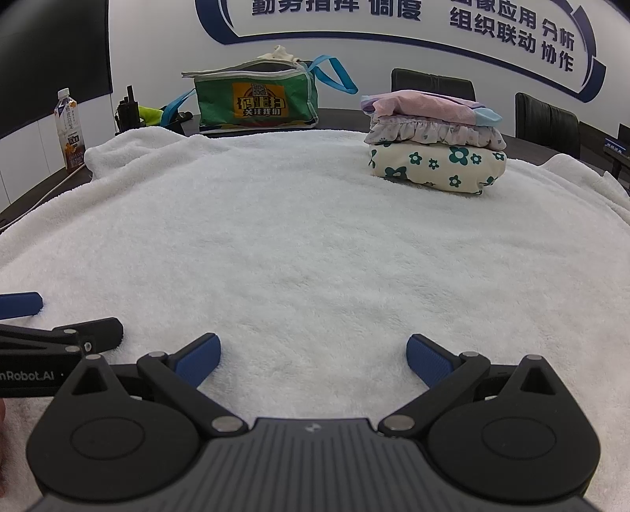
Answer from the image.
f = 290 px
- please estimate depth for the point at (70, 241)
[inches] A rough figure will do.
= 9
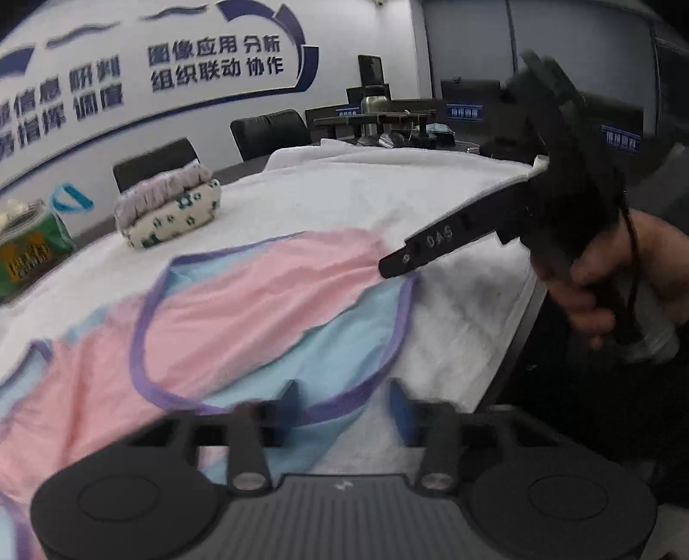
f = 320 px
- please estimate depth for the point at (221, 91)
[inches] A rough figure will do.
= 86
